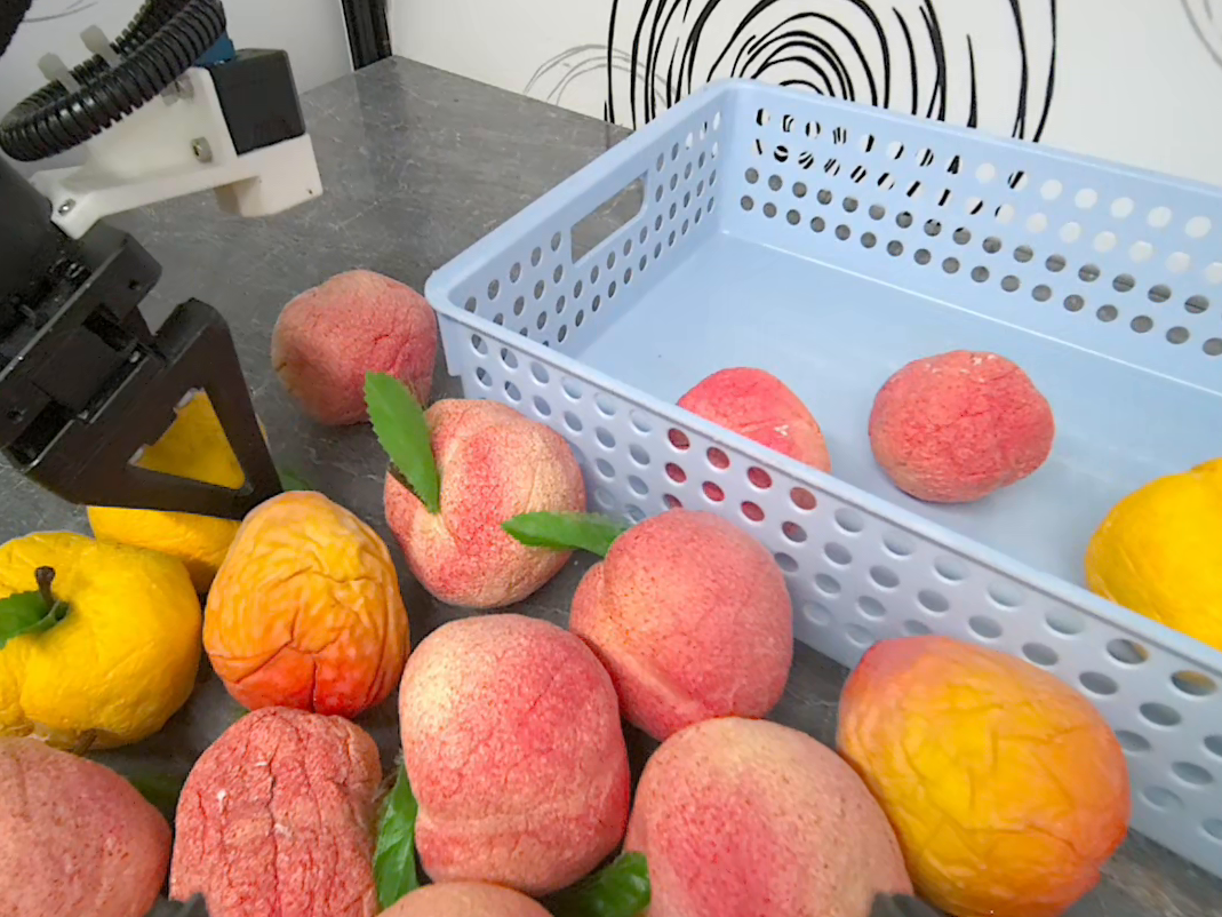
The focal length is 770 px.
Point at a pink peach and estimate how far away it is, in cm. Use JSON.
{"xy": [510, 710], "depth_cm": 19.4}
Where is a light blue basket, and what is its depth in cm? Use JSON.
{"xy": [807, 238], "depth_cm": 44.5}
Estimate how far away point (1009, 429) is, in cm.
28.0
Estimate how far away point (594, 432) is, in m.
0.282
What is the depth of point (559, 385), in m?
0.278
